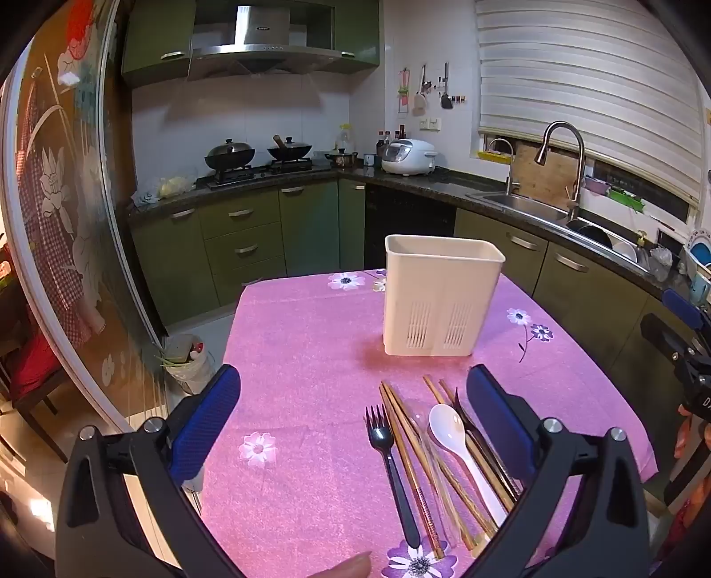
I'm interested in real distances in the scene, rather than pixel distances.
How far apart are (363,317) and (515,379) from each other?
264 mm

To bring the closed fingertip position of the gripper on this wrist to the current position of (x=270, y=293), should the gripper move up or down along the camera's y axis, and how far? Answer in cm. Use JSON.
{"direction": "up", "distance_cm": 3.3}

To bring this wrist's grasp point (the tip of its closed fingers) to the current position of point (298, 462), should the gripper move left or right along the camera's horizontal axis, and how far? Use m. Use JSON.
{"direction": "left", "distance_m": 0.055}

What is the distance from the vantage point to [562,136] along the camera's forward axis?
926 mm

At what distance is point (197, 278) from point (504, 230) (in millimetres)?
1532

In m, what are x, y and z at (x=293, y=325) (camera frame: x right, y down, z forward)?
(-0.096, 0.054, 0.437)

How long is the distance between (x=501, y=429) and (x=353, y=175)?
1.601 meters

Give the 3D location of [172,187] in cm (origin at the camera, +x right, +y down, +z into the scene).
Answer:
(-103.3, -59.8, 123.4)

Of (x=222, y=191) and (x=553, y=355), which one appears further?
(x=222, y=191)

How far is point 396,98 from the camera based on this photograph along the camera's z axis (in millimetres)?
1636

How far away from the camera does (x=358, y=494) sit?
0.211m

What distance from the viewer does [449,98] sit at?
132.3 centimetres

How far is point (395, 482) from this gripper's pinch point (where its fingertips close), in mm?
182

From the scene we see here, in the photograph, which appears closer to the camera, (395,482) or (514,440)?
(514,440)

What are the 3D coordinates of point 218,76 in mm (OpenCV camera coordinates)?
(-928, -1489, 1274)

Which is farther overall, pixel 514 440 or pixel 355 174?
pixel 355 174

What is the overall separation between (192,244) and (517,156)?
1821 millimetres

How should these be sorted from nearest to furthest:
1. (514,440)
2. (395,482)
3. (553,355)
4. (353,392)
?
(514,440) < (395,482) < (353,392) < (553,355)

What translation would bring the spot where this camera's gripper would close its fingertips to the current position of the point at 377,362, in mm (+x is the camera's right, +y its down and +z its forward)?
(34, 61, 237)

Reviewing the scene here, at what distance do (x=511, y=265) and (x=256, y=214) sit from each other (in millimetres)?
1297

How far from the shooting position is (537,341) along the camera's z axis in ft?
1.271

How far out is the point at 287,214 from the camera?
154.7cm

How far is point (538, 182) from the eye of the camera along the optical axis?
42.05 inches

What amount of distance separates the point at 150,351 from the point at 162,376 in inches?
5.85

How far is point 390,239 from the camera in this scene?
339 mm

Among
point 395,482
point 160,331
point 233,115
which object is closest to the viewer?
point 395,482

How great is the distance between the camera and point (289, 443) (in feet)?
0.846
